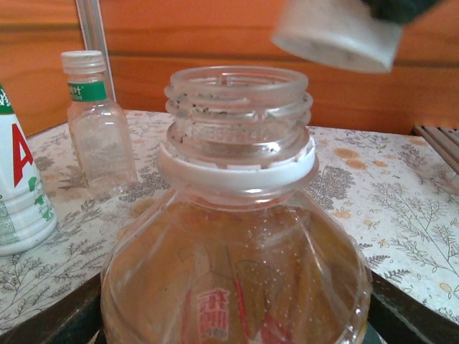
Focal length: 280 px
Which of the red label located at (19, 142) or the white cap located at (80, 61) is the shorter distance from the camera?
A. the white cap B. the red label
B
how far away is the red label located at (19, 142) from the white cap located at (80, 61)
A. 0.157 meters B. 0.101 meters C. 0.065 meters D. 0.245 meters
B
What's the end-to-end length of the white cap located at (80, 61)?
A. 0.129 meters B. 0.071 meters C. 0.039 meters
C
